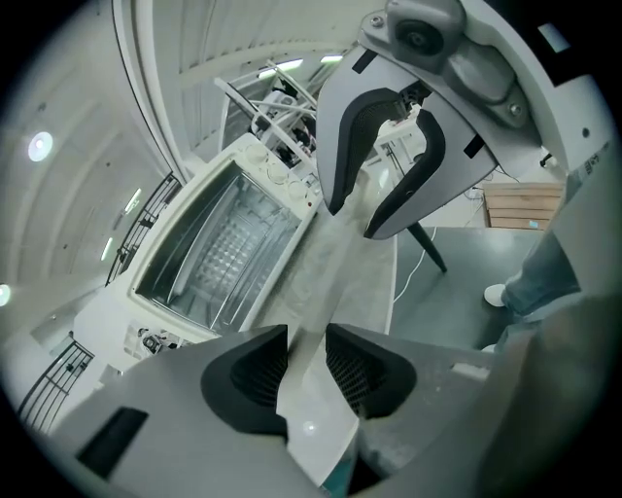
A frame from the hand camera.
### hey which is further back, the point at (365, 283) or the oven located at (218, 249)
the oven located at (218, 249)

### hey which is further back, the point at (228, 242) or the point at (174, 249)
the point at (228, 242)

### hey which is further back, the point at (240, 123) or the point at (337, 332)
the point at (240, 123)

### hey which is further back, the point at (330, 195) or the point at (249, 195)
the point at (249, 195)

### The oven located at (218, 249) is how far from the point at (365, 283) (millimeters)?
457 mm

